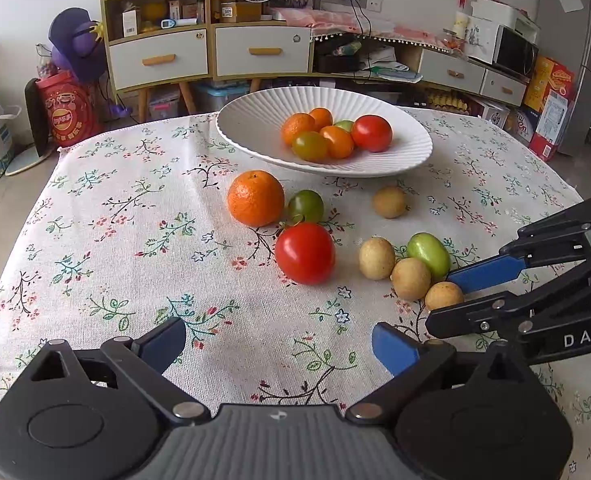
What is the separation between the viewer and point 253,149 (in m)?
0.241

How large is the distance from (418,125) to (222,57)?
927 millimetres

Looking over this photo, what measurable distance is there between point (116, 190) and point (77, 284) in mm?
109

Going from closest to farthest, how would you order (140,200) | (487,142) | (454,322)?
(454,322) → (140,200) → (487,142)

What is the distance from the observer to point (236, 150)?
302 millimetres

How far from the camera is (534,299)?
0.098m

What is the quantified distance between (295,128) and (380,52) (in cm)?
116.4

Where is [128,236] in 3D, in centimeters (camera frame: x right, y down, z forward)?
(-12.5, -0.4, 20.3)

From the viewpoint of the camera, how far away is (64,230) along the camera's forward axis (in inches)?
8.02

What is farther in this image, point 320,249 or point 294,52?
point 294,52

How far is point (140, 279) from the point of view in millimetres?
177

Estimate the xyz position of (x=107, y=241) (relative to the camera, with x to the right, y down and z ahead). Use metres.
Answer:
(-0.142, 0.000, 0.198)

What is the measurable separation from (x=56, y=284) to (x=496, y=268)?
11.64 inches

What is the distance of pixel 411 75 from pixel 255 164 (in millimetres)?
1222

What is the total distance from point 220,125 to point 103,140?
0.629ft

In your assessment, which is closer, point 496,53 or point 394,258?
point 394,258

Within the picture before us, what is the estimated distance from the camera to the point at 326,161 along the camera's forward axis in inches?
10.71

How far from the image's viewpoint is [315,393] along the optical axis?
136 mm

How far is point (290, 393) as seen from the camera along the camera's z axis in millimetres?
136

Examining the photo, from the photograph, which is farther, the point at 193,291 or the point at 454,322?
the point at 193,291

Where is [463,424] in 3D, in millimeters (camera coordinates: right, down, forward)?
(34, 36, 45)

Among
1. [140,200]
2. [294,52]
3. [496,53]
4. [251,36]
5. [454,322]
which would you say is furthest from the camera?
[496,53]

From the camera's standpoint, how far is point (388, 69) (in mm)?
1115
